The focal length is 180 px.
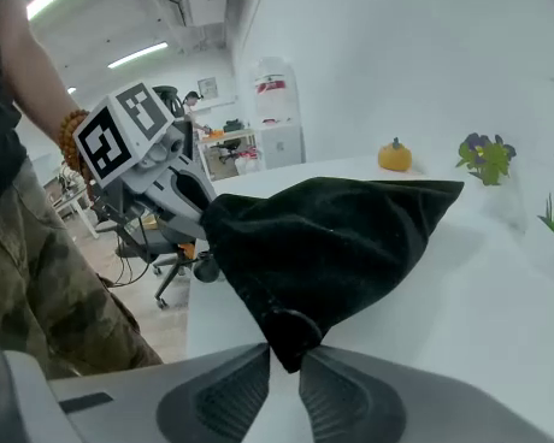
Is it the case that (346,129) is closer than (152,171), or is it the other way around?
(152,171)

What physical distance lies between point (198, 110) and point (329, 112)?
202.35 inches

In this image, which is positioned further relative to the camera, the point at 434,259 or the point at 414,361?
the point at 434,259

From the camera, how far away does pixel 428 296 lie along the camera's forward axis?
0.485 feet

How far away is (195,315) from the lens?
162mm

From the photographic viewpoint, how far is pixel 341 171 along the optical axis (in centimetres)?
49.3

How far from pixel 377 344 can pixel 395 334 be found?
0.85 inches

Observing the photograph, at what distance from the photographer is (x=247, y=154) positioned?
245.6 centimetres

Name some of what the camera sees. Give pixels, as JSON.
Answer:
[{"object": "cloth", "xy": [339, 241]}]

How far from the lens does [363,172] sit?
1.558ft

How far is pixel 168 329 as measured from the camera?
0.949 m

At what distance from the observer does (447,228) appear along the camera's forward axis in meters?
0.240

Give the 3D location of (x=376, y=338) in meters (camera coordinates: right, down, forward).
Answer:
(0.087, 0.099, 0.124)

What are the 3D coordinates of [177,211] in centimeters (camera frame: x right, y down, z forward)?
(-11.0, -1.4, 18.9)

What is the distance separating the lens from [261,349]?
8.5cm

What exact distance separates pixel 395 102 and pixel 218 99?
18.167 ft

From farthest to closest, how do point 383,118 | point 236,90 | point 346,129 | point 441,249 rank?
point 236,90 → point 346,129 → point 383,118 → point 441,249

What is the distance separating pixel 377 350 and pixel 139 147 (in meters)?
0.268
